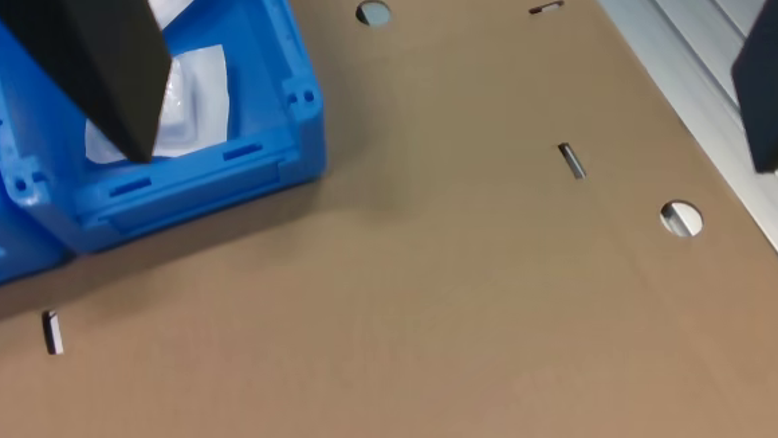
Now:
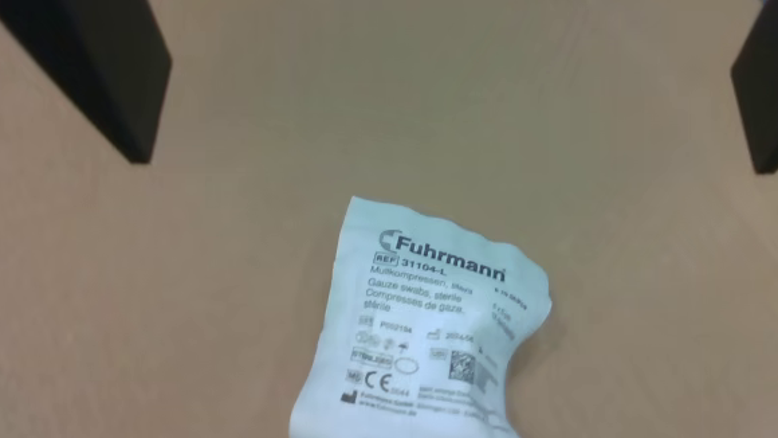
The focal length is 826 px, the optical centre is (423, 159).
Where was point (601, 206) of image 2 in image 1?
out of view
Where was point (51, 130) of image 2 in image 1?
[281, 401]
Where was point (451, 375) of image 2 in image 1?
out of view
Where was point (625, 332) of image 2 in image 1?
out of view
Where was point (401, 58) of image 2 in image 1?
[518, 348]
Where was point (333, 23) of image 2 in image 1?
[470, 318]
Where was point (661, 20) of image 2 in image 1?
[723, 321]
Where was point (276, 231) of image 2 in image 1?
out of view
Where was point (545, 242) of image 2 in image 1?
out of view
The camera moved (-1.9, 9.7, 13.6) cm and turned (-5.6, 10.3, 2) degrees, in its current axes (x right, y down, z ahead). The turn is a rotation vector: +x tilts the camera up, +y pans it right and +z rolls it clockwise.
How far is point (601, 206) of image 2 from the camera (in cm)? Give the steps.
Same point in image 1: out of view, so can't triangulate
Estimated depth ≈ 30.7 cm
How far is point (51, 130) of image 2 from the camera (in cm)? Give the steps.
Same point in image 1: (281, 401)
Lens distortion: small
Corrected for the turn = (281, 401) rotated by (5.6, -10.3, -2) degrees = (134, 332)
Parallax in y = 332 - 130 = 202 px
Pixels from centre = 332 - 159 = 173 px
Depth = (focal length × move down - pixels from centre × move ahead) / parallax = (826 × 9.7 - 173 × 13.6) / 202 = (8012.2 - 2352.8) / 202 = 5659.4 / 202 = 28.0 cm
